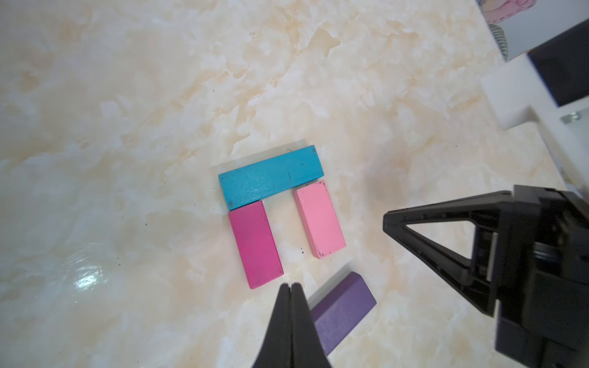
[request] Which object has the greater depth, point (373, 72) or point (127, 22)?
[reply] point (373, 72)
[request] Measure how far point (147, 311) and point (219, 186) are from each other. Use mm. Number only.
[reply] 100
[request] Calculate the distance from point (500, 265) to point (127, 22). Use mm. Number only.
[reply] 317
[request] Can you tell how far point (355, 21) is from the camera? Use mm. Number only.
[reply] 250
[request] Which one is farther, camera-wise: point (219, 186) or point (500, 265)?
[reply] point (219, 186)
